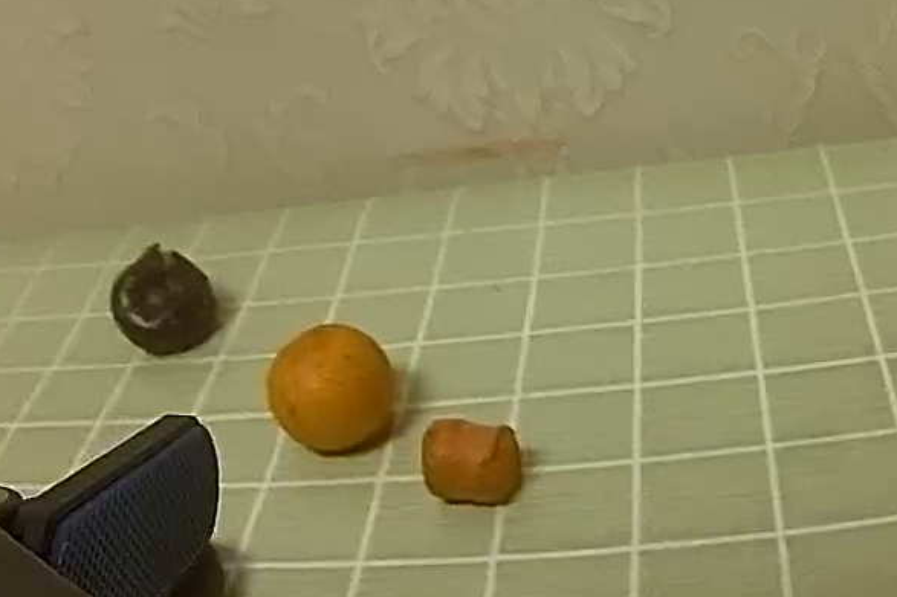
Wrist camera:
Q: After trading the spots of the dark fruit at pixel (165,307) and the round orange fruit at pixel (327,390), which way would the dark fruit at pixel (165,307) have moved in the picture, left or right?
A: right
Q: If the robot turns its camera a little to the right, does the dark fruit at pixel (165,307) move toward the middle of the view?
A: no
